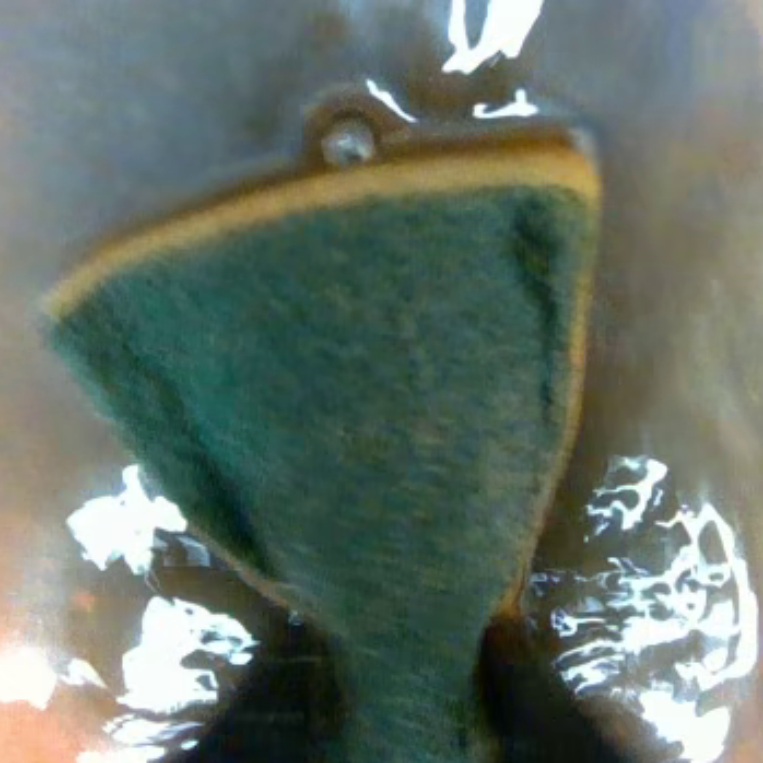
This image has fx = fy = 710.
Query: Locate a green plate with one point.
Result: No green plate in view, so I can't say.
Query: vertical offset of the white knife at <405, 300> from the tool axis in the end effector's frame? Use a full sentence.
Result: This photo doesn't show any white knife.
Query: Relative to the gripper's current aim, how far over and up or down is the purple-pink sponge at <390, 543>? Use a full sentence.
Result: I can't answer that: there isn't a purple-pink sponge in the photo.
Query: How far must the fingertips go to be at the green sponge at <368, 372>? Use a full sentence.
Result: Measured at the fingertips, my distance to the green sponge at <368, 372> is 0.038 m.
